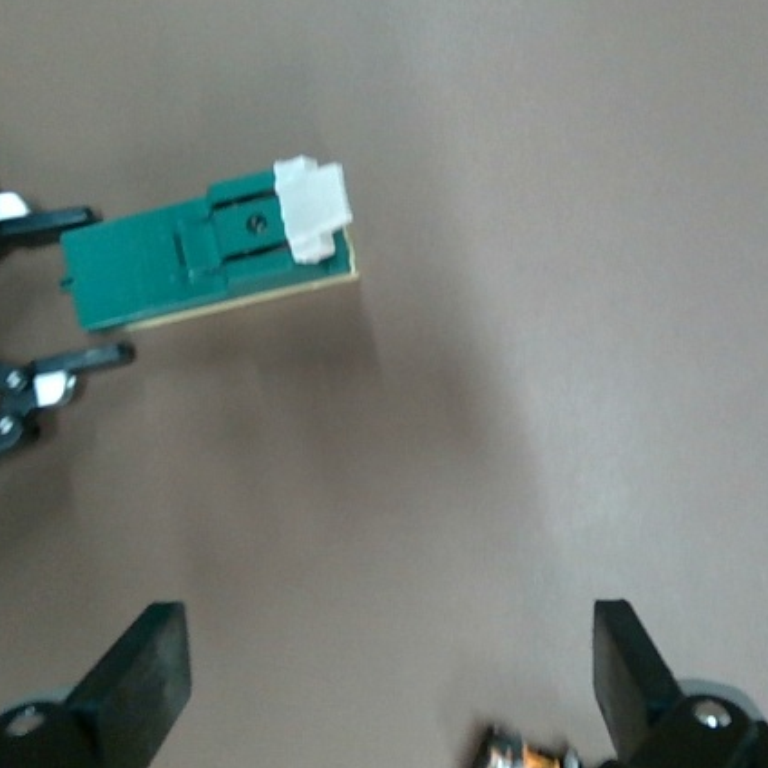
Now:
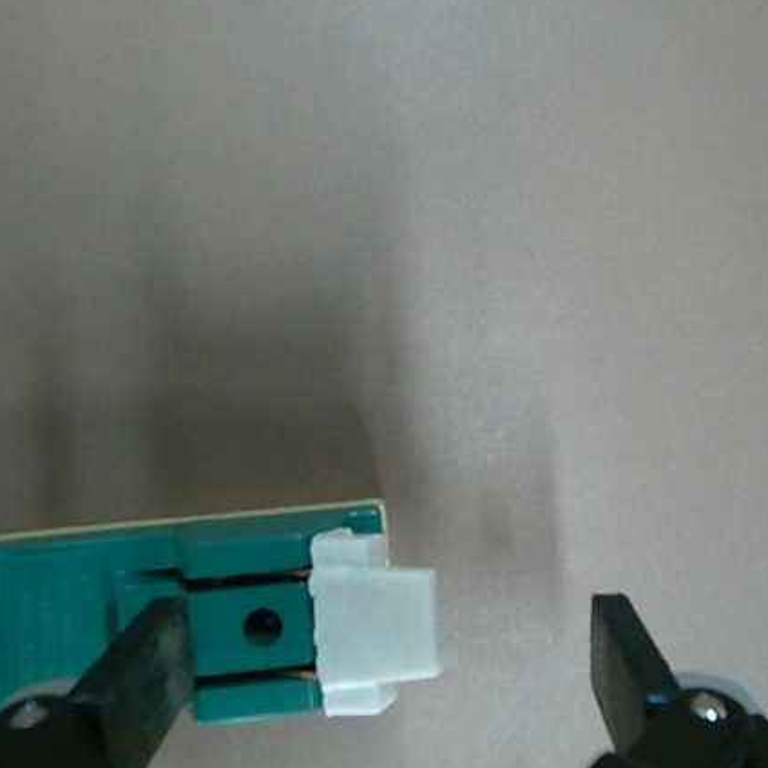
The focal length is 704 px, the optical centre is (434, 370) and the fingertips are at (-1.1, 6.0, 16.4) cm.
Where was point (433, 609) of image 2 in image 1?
[342, 183]
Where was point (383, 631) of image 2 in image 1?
[316, 202]
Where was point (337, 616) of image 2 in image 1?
[292, 201]
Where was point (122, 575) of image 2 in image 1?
[180, 223]
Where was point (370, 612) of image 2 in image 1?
[308, 194]
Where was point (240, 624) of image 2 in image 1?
[243, 224]
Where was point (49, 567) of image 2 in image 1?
[141, 226]
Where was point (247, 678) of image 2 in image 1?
[251, 254]
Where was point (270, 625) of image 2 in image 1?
[260, 222]
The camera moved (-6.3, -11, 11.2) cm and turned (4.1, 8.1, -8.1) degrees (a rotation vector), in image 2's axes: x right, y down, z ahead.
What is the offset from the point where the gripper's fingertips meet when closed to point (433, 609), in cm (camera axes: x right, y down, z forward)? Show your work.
Match in image 1: (342, 183)
Lens distortion: small
Corrected for the turn = (342, 183) rotated by (-4.1, -8.1, 8.1) degrees = (265, 214)
Shift in y = 214 − 609 = -395 px
Pixels from centre = 214 − 370 = -156 px
Depth = (focal length × move down − pixels from centre × move ahead) / shift = (704 × (-11) − (-156) × 11.2) / (-395) = (-7744 − (-1747.2)) / (-395) = -5996.8 / (-395) = 15.2 cm
Right of the camera = (x − centre x) × depth / focal length = (433 − 434) × 15.2 / 704 = 0.0 cm
Down from the camera = (y − centre y) × depth / focal length = (609 − 370) × 15.2 / 704 = 5.2 cm
Offset = (right, down, depth) − fingertips = (0.0, 5.2, 15.2) − (-1.1, 6.0, 16.4) = (1.1, -0.8, -1.2) cm
Between the fingers? yes
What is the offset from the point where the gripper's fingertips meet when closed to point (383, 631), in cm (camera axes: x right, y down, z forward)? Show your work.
Match in image 1: (316, 202)
Lens distortion: small
Corrected for the turn = (316, 202) rotated by (-4.1, -8.1, 8.1) degrees = (236, 228)
Shift in y = 228 − 631 = -403 px
Pixels from centre = 228 − 370 = -142 px
Depth = (focal length × move down − pixels from centre × move ahead) / shift = (704 × (-11) − (-142) × 11.2) / (-403) = (-7744 − (-1590.4)) / (-403) = -6153.6 / (-403) = 15.3 cm
Right of the camera = (x − centre x) × depth / focal length = (383 − 434) × 15.3 / 704 = -1.1 cm
Down from the camera = (y − centre y) × depth / focal length = (631 − 370) × 15.3 / 704 = 5.7 cm
Offset = (right, down, depth) − fingertips = (-1.1, 5.7, 15.3) − (-1.1, 6.0, 16.4) = (0.0, -0.3, -1.1) cm
Between the fingers? yes
